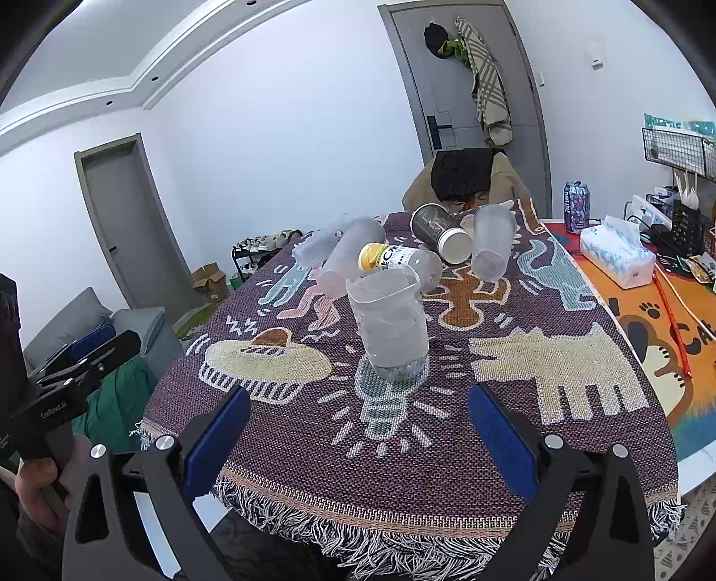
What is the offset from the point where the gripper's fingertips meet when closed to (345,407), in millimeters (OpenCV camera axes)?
(-14, 65, 134)

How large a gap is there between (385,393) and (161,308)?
1671 millimetres

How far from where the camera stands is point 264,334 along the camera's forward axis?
41.6cm

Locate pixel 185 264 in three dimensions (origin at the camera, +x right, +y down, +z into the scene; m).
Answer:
(-1.862, -0.452, 2.529)

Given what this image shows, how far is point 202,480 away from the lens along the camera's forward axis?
0.205 feet

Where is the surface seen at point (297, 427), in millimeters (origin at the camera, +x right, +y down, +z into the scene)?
(-61, 121, 253)

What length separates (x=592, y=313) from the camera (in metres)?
0.254

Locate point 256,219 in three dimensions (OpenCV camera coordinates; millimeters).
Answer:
(-866, -745, 2160)

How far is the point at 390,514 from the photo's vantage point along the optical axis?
159mm

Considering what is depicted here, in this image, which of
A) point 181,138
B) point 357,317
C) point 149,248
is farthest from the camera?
point 149,248

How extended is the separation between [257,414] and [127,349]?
0.173 m

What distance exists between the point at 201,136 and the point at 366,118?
147.2 cm

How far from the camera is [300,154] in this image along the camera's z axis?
5.831ft

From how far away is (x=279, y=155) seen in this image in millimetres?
1811

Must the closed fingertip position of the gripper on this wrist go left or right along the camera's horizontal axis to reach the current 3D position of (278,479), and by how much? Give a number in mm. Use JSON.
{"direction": "left", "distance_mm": 72}

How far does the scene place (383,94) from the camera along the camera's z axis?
55.58 inches

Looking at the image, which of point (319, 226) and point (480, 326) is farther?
point (319, 226)

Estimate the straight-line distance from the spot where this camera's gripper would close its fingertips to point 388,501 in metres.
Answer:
0.120

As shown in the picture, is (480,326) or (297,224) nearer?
(480,326)

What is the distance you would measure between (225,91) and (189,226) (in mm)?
1409

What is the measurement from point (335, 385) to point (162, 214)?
115.95 inches

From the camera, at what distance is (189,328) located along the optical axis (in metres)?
2.333

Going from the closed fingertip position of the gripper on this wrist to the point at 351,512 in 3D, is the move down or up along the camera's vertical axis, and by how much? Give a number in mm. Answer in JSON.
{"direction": "down", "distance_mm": 121}

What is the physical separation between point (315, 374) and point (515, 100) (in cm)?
197.6

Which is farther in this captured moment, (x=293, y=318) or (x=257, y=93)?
(x=257, y=93)

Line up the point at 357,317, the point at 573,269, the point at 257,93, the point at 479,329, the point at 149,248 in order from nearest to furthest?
the point at 357,317 < the point at 479,329 < the point at 573,269 < the point at 257,93 < the point at 149,248

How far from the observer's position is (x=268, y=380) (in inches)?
12.64
